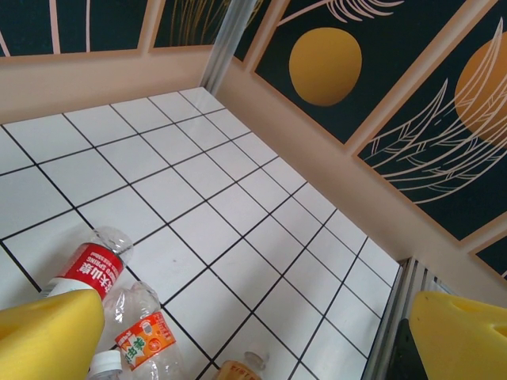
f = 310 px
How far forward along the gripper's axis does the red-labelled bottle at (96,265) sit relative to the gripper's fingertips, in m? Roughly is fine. Approx. 0.22 m
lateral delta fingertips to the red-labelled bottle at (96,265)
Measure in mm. 188 mm left
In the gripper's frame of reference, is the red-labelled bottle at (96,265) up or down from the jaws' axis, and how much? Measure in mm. 170 mm down
